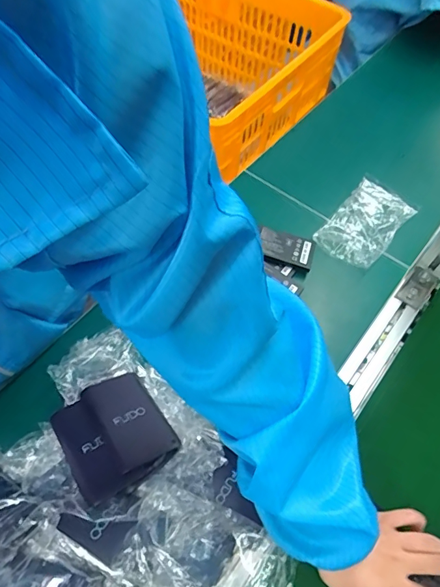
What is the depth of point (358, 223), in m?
0.671
